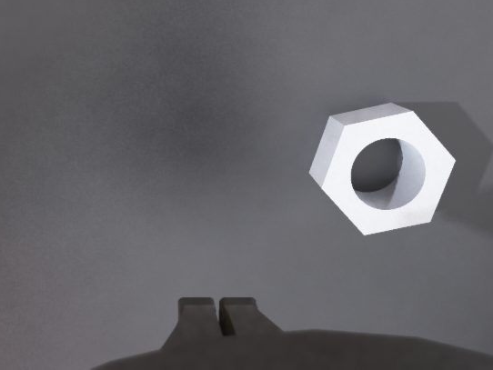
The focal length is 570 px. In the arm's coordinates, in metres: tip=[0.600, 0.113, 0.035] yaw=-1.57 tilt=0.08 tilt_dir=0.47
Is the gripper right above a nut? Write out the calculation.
Nut: pixel (411, 180)
Going straight down, the gripper lands at: (204, 201)
Error right in the picture ≈ 0.059 m
Error up in the picture ≈ 0.011 m
Picture right, in the arm's axes = (cos(yaw), sin(yaw)) = (cos(-1.57), sin(-1.57)) = (0.001, -1.000)
Picture up, in the arm's axes = (-sin(yaw), cos(yaw)) = (1.000, 0.001)
Move = error right · picture right + error up · picture up = 0.059 · (0.001, -1.000) + 0.011 · (1.000, 0.001) = (0.011, -0.059) m
Goal = tip + move = (0.600, 0.113) + (0.011, -0.059) = (0.611, 0.054) m
Distance to move = √(0.011² + (-0.059)²) = 0.060 m
Lined up (within 0.02 m)? 0.060 ≥ 0.02, so no
